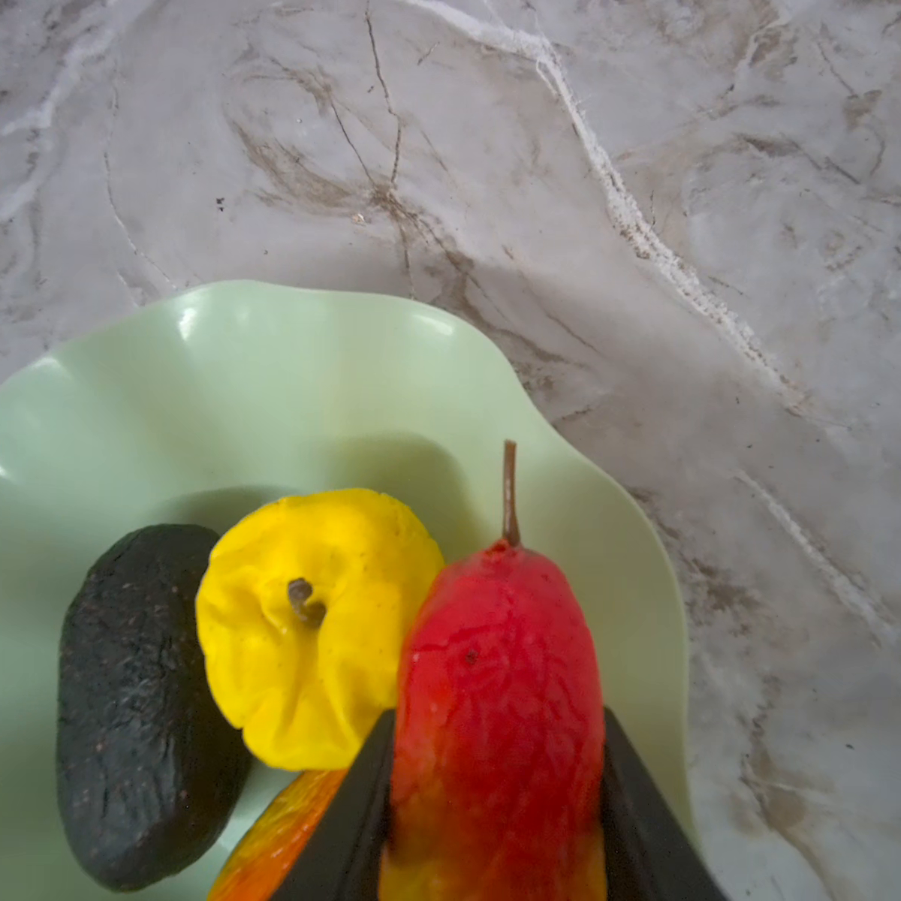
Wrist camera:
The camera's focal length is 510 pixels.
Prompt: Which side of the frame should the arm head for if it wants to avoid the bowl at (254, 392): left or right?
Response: right

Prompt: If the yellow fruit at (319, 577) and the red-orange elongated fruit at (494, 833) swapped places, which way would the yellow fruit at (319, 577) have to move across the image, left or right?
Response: right

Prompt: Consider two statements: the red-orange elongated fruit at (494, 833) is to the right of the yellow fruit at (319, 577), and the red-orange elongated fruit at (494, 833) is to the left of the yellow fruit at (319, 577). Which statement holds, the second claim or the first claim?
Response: the first claim

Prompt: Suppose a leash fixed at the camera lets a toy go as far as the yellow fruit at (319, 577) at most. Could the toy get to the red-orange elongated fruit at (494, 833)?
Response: yes

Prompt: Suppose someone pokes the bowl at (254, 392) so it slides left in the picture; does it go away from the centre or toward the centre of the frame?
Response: away from the centre

